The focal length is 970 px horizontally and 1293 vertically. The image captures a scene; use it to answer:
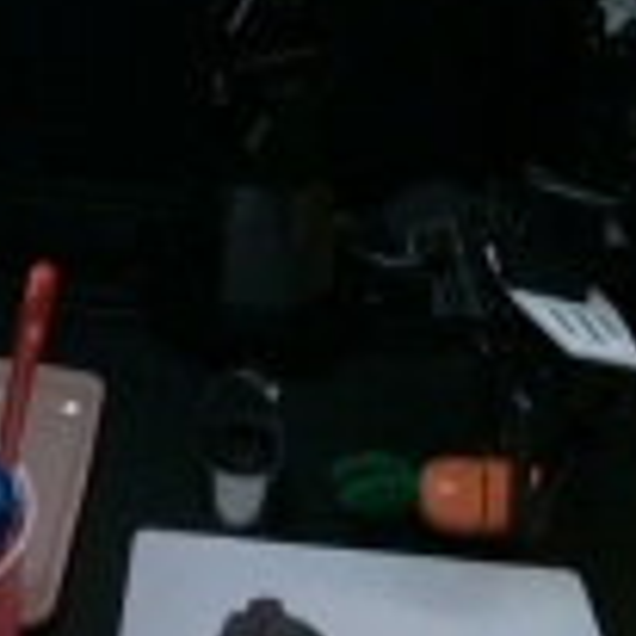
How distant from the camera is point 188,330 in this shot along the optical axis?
731mm

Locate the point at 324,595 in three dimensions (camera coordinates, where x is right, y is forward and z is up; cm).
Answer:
(0.4, 55.3, -12.1)

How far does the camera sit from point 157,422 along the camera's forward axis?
655 millimetres

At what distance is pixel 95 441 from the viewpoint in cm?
63.0

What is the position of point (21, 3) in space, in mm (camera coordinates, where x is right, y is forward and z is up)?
(-255, 847, 201)

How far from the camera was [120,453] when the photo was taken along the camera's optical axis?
62.5 cm

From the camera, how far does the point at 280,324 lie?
0.738 metres

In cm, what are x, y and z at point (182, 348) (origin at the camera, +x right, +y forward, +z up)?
(-10.2, 72.8, -1.8)

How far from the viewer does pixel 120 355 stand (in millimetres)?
710

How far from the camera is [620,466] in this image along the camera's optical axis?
2.267ft

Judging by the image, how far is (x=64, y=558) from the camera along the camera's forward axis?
53.8 centimetres

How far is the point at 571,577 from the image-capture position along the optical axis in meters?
0.595
